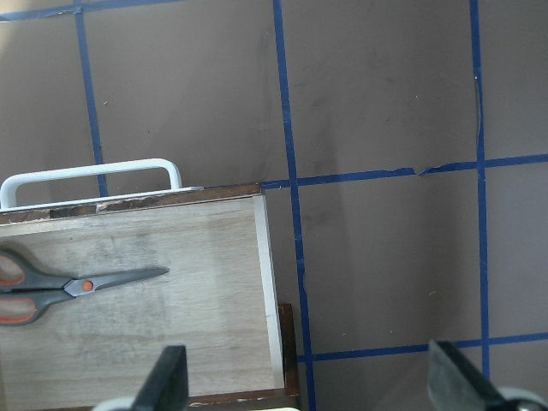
Q: How far ahead of your fingertips is the scissors at <29, 290>, counting only the way the gripper faces? Spell it out.
A: twenty-three centimetres
Q: Need to align with the white handle at <8, 190>: what's my horizontal and vertical correction? Spell it out.
A: left by twenty-six centimetres, up by five centimetres
Q: What advance is still needed to bring the fingertips level with the blade at <82, 286>? Spell it out.
A: twenty-three centimetres
Q: The gripper needs to line up with the scissors at <29, 290>; what side-to-side move does that take? Spell it out.
A: left by twenty-six centimetres
Q: Tell me which way, left or right, the TCP should go for the blade at <82, 286>.
A: left
